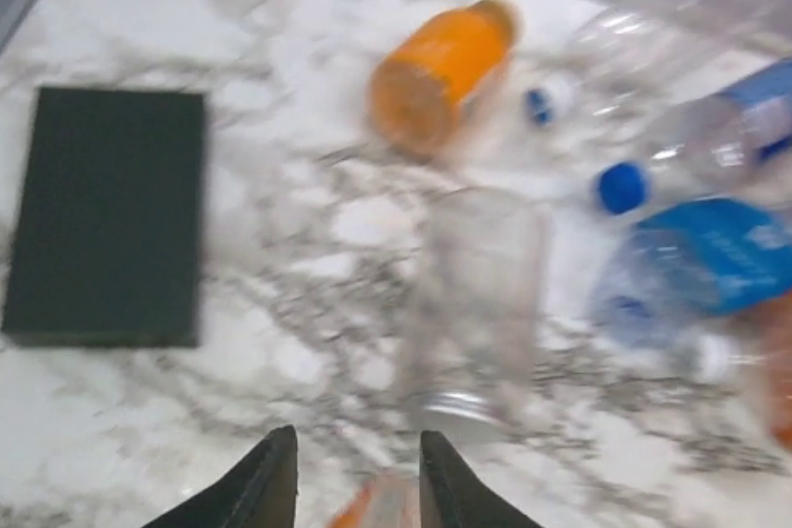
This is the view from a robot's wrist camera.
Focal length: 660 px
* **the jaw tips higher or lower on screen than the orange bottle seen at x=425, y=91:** lower
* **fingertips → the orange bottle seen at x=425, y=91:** 0.29 metres
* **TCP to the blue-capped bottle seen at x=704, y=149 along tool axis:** 0.30 metres
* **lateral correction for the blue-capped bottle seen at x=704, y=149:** right
